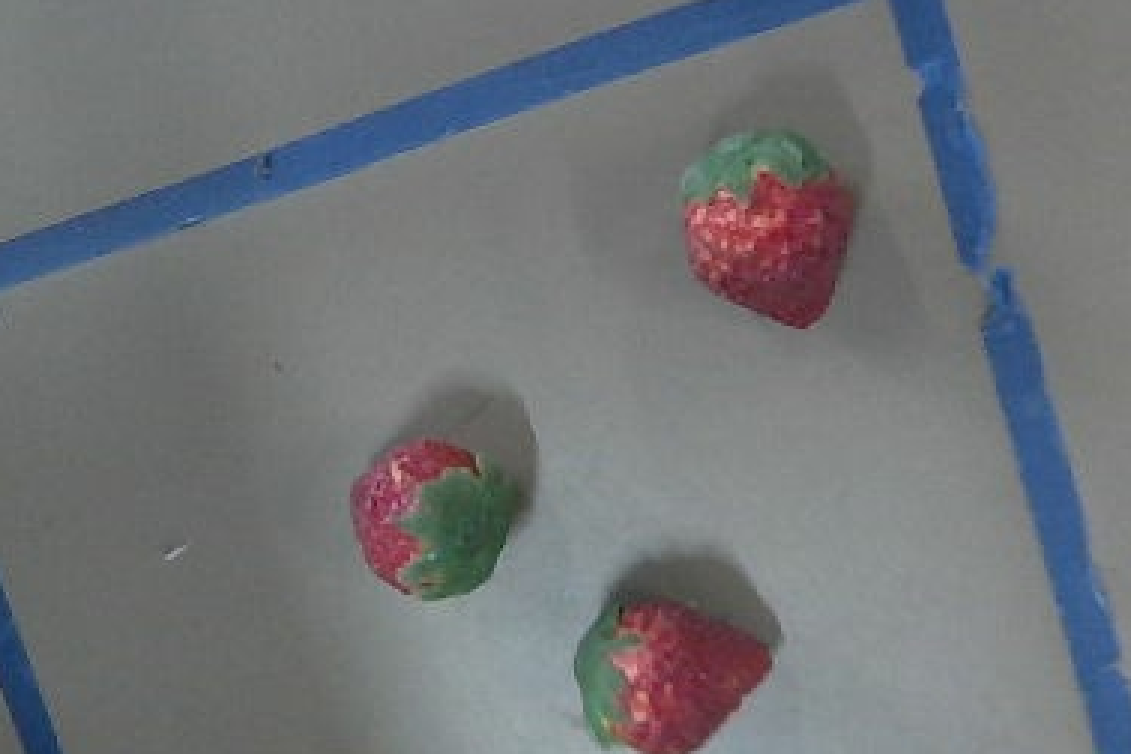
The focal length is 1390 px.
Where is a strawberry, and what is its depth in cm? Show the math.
Position in the image: (662, 671)
Edges: (582, 646), (732, 714)
Size in pixels = √((732 − 582)² + (714 − 646)²) = 165 px
True size ≈ 3.3 cm
Distance from the camera = focal length × true size / size in pixels = 1390 × 3.3 / 165 = 27.8 cm
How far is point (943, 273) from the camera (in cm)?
27.6
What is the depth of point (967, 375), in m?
0.28
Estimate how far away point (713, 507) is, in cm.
29.2
